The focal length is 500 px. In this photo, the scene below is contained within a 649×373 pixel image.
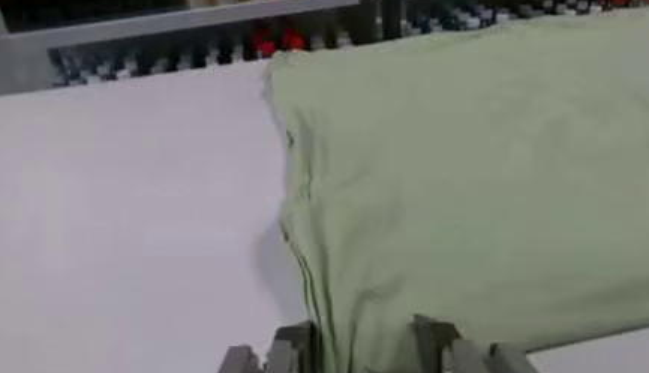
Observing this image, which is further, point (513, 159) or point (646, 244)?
point (513, 159)

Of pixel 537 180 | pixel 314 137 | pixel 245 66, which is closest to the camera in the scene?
pixel 537 180

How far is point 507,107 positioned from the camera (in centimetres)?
43.7

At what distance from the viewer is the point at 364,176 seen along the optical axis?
36.9 cm

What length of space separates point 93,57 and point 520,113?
1.35 meters

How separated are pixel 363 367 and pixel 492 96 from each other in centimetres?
29.6

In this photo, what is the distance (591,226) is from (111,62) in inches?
54.20

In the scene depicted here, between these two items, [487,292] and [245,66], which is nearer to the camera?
[487,292]

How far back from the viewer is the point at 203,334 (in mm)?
261

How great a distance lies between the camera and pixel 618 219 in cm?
30.7

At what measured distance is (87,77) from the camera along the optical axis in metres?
1.36

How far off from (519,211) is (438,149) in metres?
0.09

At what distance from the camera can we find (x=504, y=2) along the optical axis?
1.54m

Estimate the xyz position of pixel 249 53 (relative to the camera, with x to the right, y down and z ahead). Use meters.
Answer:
(-0.206, -0.367, 1.397)

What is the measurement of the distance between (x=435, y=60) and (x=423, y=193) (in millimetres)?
231

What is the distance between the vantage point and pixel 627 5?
1381 mm

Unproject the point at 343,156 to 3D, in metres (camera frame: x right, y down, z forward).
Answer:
(0.016, -0.023, 0.394)

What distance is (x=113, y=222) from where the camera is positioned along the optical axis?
35.6 centimetres

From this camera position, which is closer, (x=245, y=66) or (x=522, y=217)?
(x=522, y=217)

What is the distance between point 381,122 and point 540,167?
13.8cm

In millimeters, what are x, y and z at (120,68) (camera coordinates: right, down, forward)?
(-555, -321, 1375)

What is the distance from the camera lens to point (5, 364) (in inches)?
10.15

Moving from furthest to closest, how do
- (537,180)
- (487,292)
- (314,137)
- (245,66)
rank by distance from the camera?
(245,66) → (314,137) → (537,180) → (487,292)
